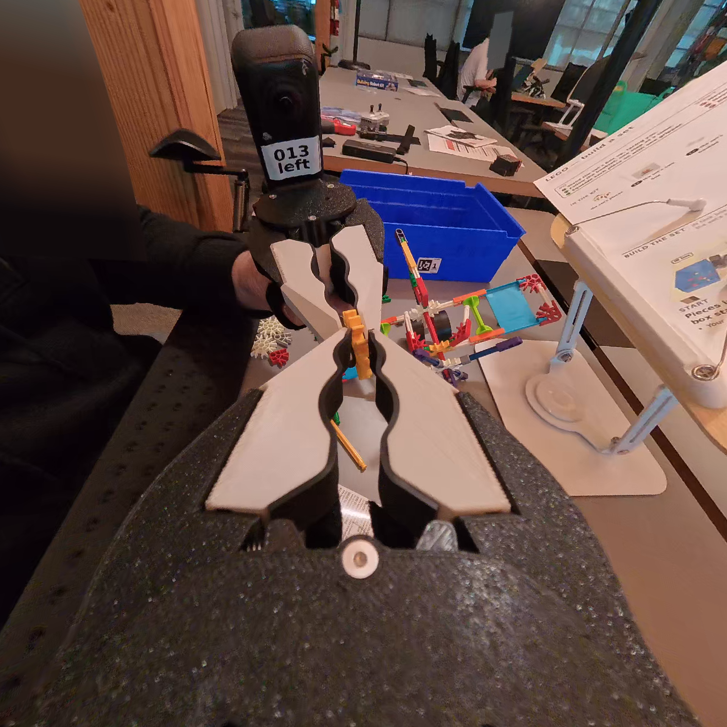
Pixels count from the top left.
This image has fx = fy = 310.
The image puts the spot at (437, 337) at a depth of 14.0 in.
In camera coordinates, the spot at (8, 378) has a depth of 9.3 in.
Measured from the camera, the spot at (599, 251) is 11.1 in away.
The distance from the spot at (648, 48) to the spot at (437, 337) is 299.5 in.
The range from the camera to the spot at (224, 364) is 13.7 in.
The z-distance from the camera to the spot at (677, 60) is 172.2 in.
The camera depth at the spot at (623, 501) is 12.4 in.
